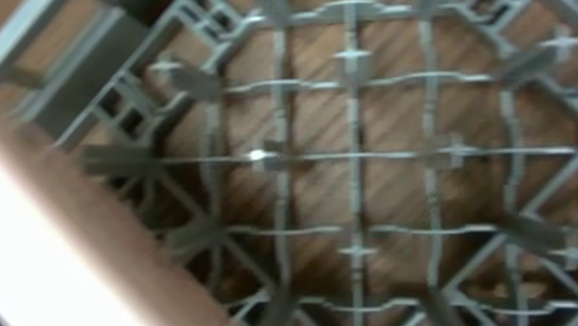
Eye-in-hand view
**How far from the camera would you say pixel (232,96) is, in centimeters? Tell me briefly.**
Somewhere near 30.4 cm.

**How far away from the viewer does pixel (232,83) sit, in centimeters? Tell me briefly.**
Approximately 30.5 cm.

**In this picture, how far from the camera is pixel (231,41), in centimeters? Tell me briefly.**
29.6 cm, roughly.

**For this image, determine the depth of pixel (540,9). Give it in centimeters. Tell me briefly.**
28.9 cm, roughly.

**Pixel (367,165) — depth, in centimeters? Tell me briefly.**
Depth: 29.6 cm.

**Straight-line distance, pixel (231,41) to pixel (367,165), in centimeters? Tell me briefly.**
My estimate is 10.0 cm.

